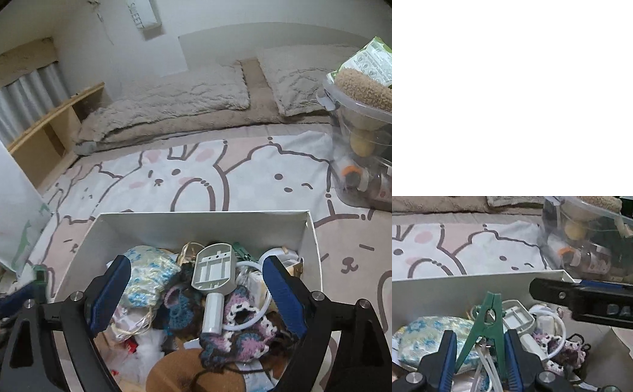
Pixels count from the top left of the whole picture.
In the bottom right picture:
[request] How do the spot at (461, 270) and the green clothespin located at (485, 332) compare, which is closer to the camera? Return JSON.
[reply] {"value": "green clothespin located at (485, 332)"}
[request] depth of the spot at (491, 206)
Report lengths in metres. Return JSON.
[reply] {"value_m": 0.744}
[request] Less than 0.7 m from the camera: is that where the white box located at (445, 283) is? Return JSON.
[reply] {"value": true}
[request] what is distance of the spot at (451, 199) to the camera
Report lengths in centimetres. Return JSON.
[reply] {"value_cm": 66.3}
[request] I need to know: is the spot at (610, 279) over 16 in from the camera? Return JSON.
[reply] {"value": true}
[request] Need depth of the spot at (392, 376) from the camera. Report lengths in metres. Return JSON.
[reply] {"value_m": 0.223}
